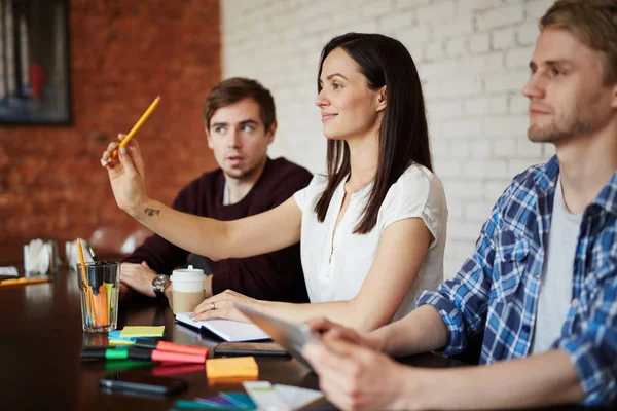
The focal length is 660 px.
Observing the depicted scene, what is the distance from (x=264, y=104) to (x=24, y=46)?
2384mm

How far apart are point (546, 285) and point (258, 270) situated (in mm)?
1021

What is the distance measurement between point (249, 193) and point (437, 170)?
102cm

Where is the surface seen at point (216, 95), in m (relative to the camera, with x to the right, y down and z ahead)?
(-0.35, -0.42, 2.49)

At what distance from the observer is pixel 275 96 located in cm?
436

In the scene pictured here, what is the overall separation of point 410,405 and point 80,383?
21.3 inches

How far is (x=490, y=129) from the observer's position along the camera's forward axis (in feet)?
9.00

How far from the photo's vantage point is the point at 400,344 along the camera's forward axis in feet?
4.00

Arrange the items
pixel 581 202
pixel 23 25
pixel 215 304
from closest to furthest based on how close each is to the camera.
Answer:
pixel 581 202 → pixel 215 304 → pixel 23 25

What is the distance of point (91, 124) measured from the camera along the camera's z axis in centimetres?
444

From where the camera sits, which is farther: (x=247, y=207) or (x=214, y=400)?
(x=247, y=207)

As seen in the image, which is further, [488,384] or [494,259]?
[494,259]

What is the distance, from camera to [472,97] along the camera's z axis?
9.25 feet

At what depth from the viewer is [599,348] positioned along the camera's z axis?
0.94 metres

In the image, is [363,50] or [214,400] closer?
[214,400]

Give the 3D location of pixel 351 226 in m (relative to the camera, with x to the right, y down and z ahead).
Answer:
(0.11, 0.05, 1.69)

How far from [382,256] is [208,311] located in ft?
1.35

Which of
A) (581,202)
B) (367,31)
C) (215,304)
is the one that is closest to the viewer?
(581,202)

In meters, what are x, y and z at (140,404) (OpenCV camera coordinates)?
(-0.25, 0.29, 0.97)

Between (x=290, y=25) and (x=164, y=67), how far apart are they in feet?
3.49

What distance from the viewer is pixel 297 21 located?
4113 millimetres

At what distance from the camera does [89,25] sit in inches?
173

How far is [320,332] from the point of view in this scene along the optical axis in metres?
1.13
